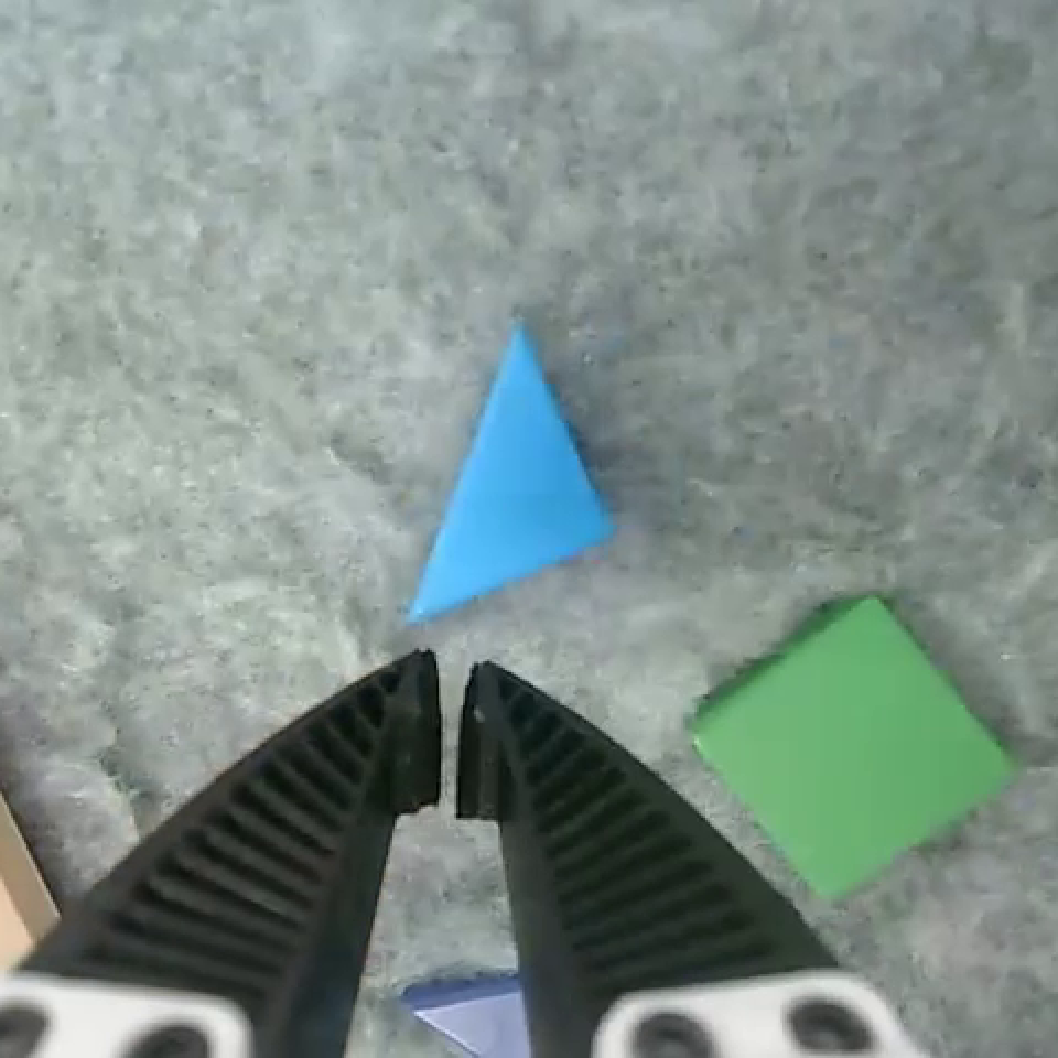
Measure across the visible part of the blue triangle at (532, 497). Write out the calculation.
Physical size ≈ 2.4 cm
Edges: (462, 472), (609, 526)
Apparent size = √((609 - 462)² + (526 - 472)²) = 157 px
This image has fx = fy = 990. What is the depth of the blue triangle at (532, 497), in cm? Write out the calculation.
Depth = focal length × physical size / apparent size = 990 × 2.4 / 157 = 15.1 cm
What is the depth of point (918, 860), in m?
0.16
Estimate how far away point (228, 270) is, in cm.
16.3
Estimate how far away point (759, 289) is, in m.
0.15
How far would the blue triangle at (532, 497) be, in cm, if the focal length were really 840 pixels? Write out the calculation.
Depth = focal length × physical size / apparent size = 840 × 2.4 / 157 = 12.8 cm
